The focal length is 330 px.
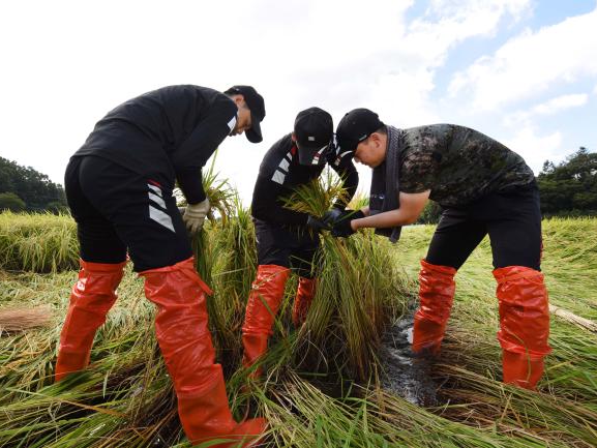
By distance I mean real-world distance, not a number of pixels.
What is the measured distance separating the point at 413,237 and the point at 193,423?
800 centimetres

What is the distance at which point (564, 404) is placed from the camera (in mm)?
1461

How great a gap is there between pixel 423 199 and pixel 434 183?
13 centimetres

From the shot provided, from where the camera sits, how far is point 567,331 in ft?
7.32

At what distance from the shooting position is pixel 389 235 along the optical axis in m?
1.96

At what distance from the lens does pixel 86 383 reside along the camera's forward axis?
1618 millimetres

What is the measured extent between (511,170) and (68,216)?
631 centimetres

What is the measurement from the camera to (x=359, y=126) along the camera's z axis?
1743 millimetres

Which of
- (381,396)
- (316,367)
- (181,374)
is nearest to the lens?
(181,374)

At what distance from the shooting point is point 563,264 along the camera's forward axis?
450 cm

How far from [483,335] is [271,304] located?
1506mm

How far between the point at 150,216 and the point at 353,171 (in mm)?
1402

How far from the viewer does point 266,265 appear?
2.04 meters

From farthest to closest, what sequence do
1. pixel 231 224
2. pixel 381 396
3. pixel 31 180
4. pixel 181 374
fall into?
pixel 31 180 > pixel 231 224 > pixel 381 396 > pixel 181 374

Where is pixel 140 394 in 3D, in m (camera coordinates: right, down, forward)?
(-0.71, 0.77, 1.49)

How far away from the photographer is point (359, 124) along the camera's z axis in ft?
5.72

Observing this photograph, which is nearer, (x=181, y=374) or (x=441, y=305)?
(x=181, y=374)

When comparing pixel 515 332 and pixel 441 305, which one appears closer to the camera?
pixel 515 332

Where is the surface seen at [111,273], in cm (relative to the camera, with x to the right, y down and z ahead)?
(-92, 24, 163)

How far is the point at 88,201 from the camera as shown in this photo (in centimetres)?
145

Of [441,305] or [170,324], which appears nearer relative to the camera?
[170,324]

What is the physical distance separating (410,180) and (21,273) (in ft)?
16.0

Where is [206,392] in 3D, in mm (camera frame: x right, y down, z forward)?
(-346, 632, 1248)
